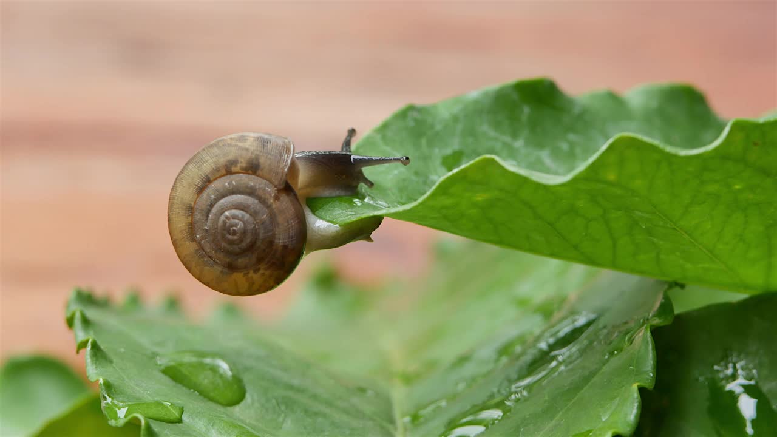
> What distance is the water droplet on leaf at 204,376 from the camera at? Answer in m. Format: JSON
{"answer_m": 0.138}
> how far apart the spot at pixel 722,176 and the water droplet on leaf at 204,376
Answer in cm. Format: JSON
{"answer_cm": 6.2}
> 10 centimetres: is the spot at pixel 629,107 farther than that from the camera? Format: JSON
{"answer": true}
